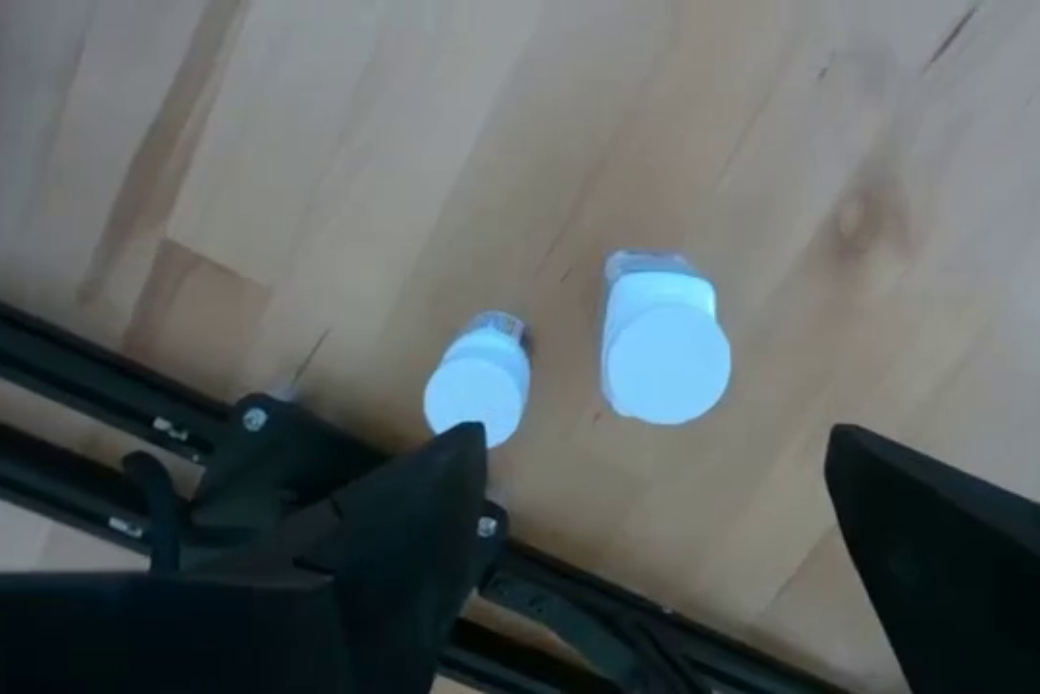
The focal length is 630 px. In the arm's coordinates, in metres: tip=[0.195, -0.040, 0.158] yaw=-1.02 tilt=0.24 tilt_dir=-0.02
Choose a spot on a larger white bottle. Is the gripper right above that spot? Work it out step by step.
Larger white bottle: pixel (663, 357)
Spot straight below the gripper: (571, 339)
Gap right in the picture: about 0.022 m
Gap up in the picture: about 0.005 m (measured parallel to the ground, though from here the point appears below the landing spot)
Picture right, in the arm's axes = (cos(yaw), sin(yaw)) = (cos(-1.02), sin(-1.02)) = (0.523, -0.852)
Picture up, in the arm's axes = (-sin(yaw), cos(yaw)) = (0.852, 0.523)
Move = gap right * picture right + gap up * picture up = 0.022 * (0.523, -0.852) + 0.005 * (0.852, 0.523) = (0.016, -0.016) m
Target = tip + move = (0.195, -0.040) + (0.016, -0.016) = (0.211, -0.056) m
Distance to move = sqrt(0.016^2 + (-0.016)^2) = 0.023 m
Lined up (within 0.02 m)? 0.023 >= 0.02, so no
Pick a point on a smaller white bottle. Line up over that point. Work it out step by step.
Smaller white bottle: pixel (478, 386)
Spot straight below the gripper: (571, 339)
Gap right in the picture: about -0.036 m
Gap up in the picture: about -0.006 m
Picture right, in the arm's axes = (cos(yaw), sin(yaw)) = (cos(-1.02), sin(-1.02)) = (0.523, -0.852)
Picture up, in the arm's axes = (-sin(yaw), cos(yaw)) = (0.852, 0.523)
Move = gap right * picture right + gap up * picture up = -0.036 * (0.523, -0.852) + (-0.006) * (0.852, 0.523) = (-0.024, 0.028) m
Target = tip + move = (0.195, -0.040) + (-0.024, 0.028) = (0.171, -0.012) m
Distance to move = sqrt((-0.024)^2 + 0.028^2) = 0.037 m
Lined up to begin with (within 0.02 m)? 0.037 >= 0.02, so no
